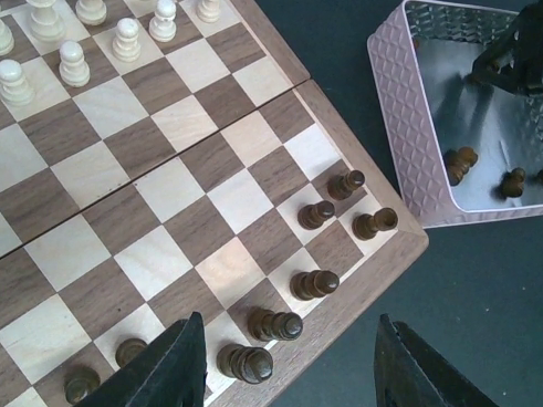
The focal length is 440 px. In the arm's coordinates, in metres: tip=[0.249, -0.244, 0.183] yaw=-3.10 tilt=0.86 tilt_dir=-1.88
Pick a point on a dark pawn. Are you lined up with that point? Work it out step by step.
Dark pawn: at (249, 364)
Where the gripper would land if lowered straight down: (188, 344)
Gap right in the image ~ 0.020 m
Gap up in the image ~ -0.008 m
Image right, in the arm's axes = (cos(yaw), sin(yaw)) = (cos(-3.10), sin(-3.10)) = (-0.999, -0.042)
Image up, in the arm's axes = (-sin(yaw), cos(yaw)) = (0.042, -0.999)
Move = gap right * image right + gap up * image up = 0.020 * (-0.999, -0.042) + (-0.008) * (0.042, -0.999) = (-0.020, 0.007) m
New position = tip + move = (0.249, -0.244) + (-0.020, 0.007) = (0.229, -0.237) m
Distance to move = sqrt((-0.020)**2 + 0.007**2) = 0.021 m
Lined up (within 0.02 m)? 0.021 >= 0.02, so no
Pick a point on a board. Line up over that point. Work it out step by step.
Board: at (200, 233)
Where the gripper would land if lowered straight down: (188, 344)
Gap right in the image ~ 0.001 m
Gap up in the image ~ 0.060 m
Image right, in the arm's axes = (cos(yaw), sin(yaw)) = (cos(-3.10), sin(-3.10)) = (-0.999, -0.042)
Image up, in the arm's axes = (-sin(yaw), cos(yaw)) = (0.042, -0.999)
Move = gap right * image right + gap up * image up = 0.001 * (-0.999, -0.042) + 0.060 * (0.042, -0.999) = (0.002, -0.060) m
New position = tip + move = (0.249, -0.244) + (0.002, -0.060) = (0.251, -0.304) m
Distance to move = sqrt(0.002**2 + (-0.060)**2) = 0.060 m
Lined up to begin with (within 0.02 m)? 0.060 >= 0.02, so no
